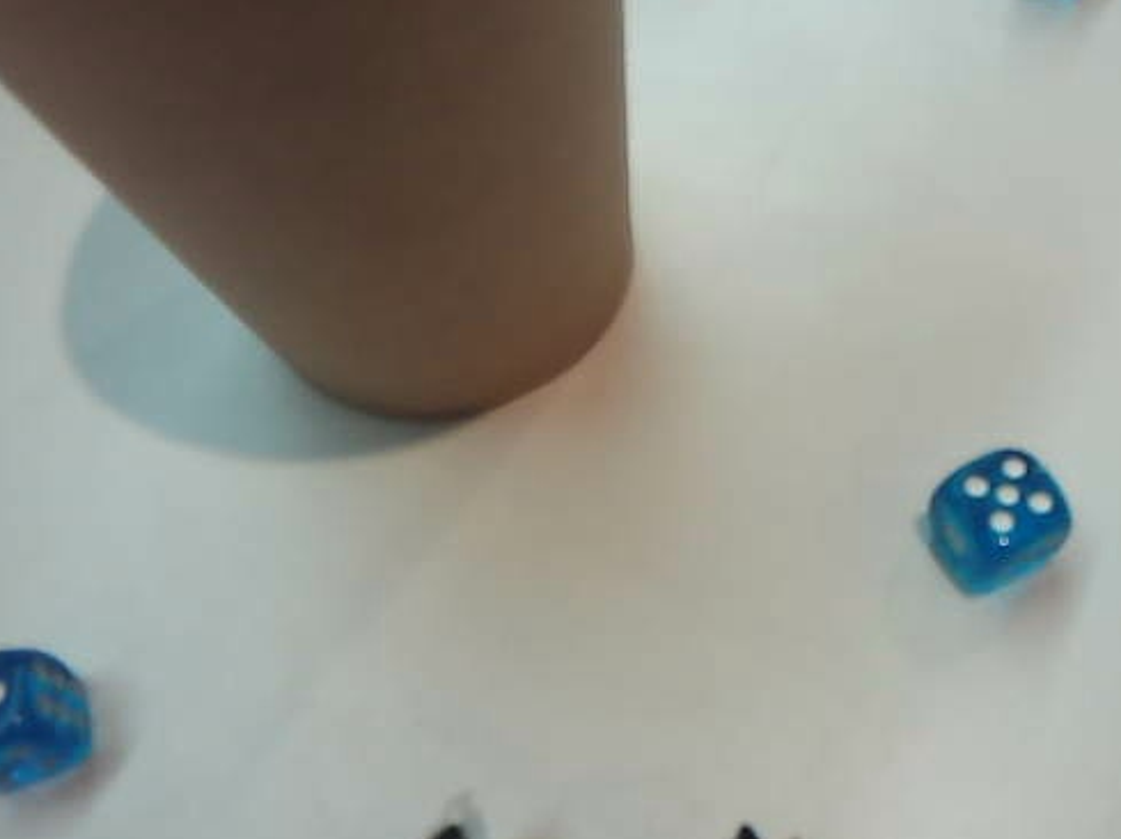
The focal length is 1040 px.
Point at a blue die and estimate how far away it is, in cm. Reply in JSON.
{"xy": [19, 725], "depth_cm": 11.0}
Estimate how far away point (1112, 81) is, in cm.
15.8
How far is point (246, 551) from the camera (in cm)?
12.9
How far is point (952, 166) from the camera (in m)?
0.152
